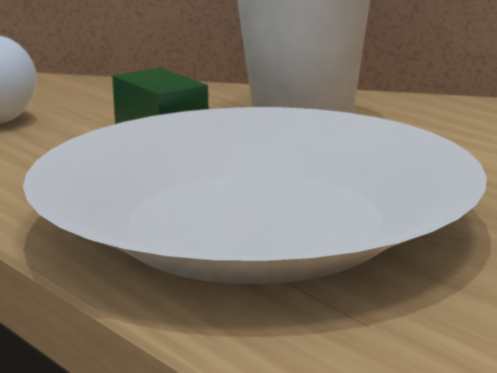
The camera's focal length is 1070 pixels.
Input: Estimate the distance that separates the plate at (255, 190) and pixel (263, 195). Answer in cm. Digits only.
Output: 0.6
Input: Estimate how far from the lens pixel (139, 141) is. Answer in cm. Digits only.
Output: 43.4
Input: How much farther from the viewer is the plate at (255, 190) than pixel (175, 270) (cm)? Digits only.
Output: 7.3
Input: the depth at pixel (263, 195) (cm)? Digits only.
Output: 41.1
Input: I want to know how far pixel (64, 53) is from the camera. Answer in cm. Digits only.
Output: 61.0
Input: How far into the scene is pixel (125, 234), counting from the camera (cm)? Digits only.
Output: 37.2
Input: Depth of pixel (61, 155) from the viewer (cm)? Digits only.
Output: 40.5
